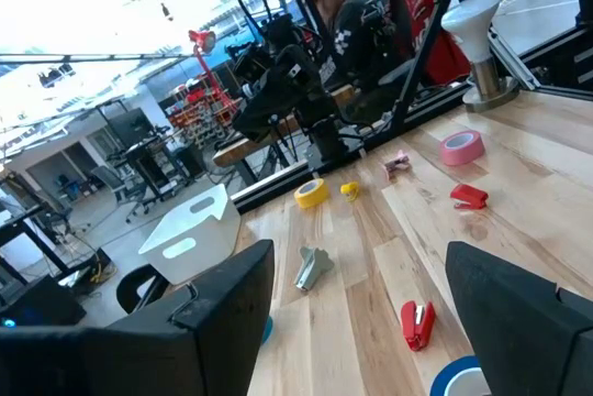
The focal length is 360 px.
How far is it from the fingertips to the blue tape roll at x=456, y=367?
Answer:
It measures 164 millimeters.
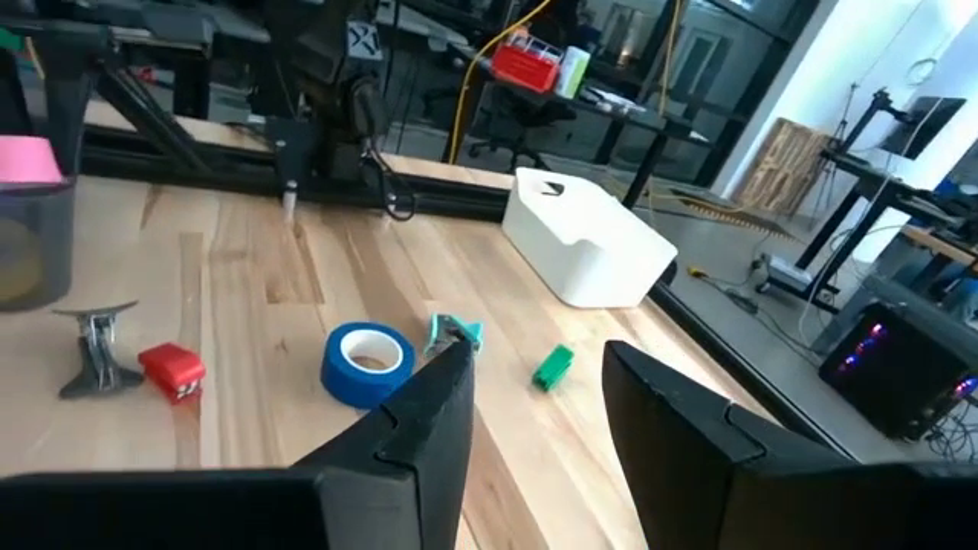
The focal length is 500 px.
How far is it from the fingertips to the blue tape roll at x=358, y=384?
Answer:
It measures 237 millimeters.
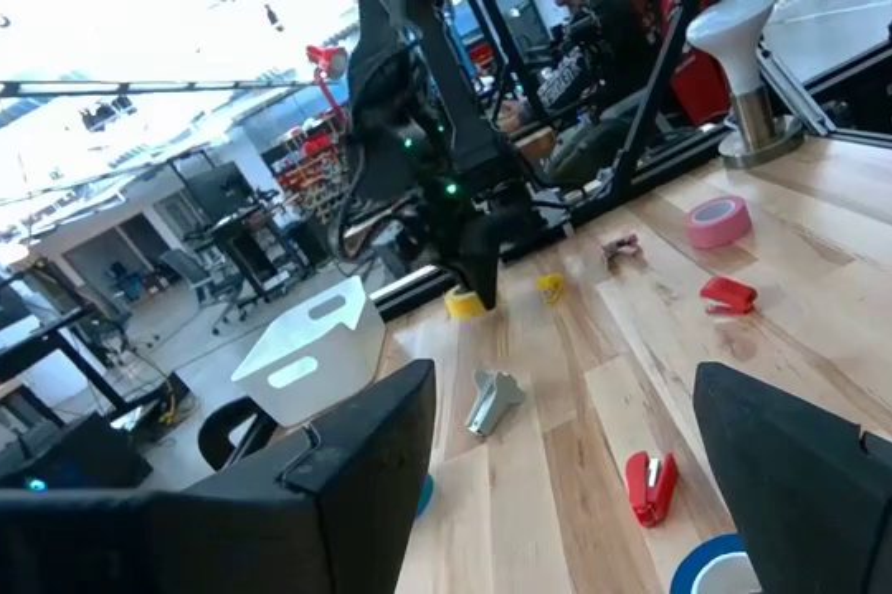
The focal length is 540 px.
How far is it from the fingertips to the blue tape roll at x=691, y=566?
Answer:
It measures 163 millimeters.
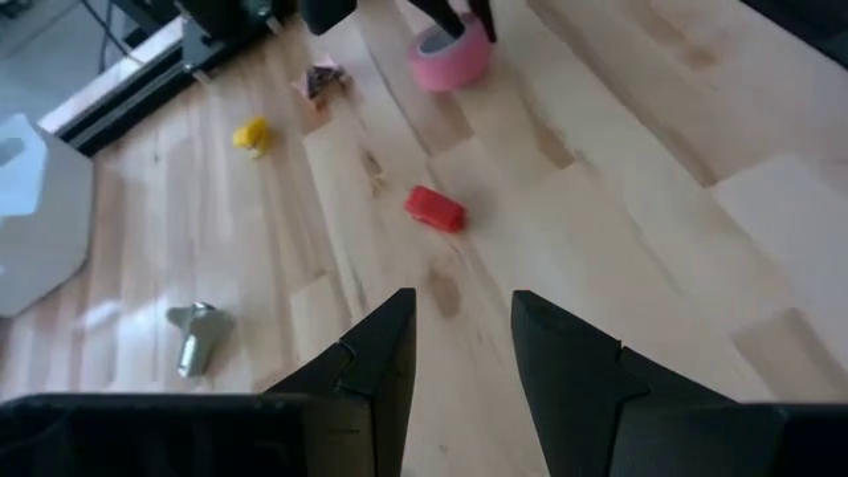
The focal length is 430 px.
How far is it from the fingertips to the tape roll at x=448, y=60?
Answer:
It measures 247 millimeters.
